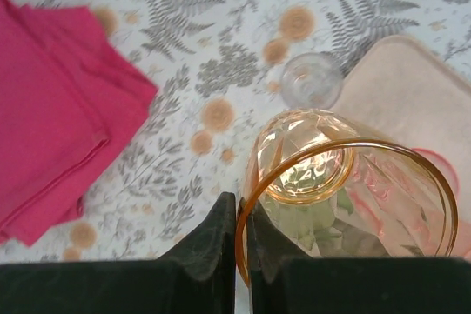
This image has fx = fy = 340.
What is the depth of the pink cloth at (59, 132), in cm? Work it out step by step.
True size ≈ 26.8 cm
Edges: (59, 10), (59, 221)
Size in the image = 221 − 10 = 211 px
Depth = focal length × true size / size in the image = 340 × 26.8 / 211 = 43.2 cm
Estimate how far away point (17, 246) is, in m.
0.504
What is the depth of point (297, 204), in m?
0.170
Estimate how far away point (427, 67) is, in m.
0.394
